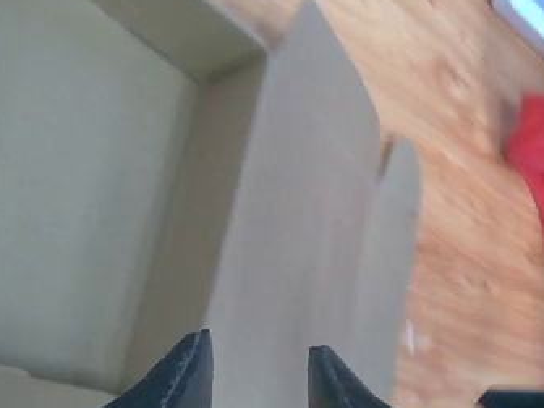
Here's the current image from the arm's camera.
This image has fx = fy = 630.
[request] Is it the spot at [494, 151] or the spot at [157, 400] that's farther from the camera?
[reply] The spot at [494, 151]
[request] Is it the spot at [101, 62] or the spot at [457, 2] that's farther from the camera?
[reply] The spot at [457, 2]
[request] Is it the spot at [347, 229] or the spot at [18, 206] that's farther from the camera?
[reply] The spot at [347, 229]
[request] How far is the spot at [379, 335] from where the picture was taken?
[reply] 50.9 centimetres
